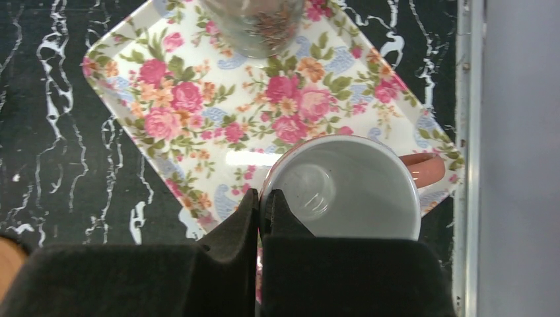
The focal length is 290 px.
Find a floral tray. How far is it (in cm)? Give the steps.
Location: (214, 109)
Opposite edges: (176, 196), (368, 41)
Span in the image = √((368 − 176)² + (196 − 41)²) = 247 px
Real span ≈ 21.3 cm
Distance = focal length × real span / span in the image = 290 × 21.3 / 247 = 25.0 cm
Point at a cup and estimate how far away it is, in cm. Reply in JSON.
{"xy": [349, 184], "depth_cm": 19.0}
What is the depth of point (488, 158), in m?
0.272
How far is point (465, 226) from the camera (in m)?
0.261
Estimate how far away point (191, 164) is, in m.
0.260
